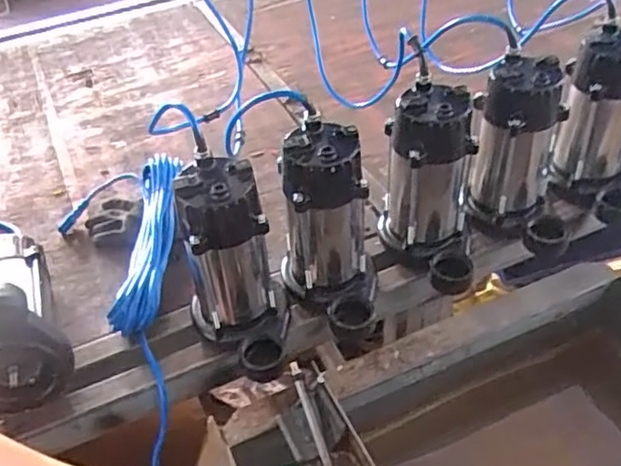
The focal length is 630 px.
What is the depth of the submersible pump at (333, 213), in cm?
74.4
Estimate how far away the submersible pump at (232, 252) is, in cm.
72.2
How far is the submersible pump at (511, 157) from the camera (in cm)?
80.7
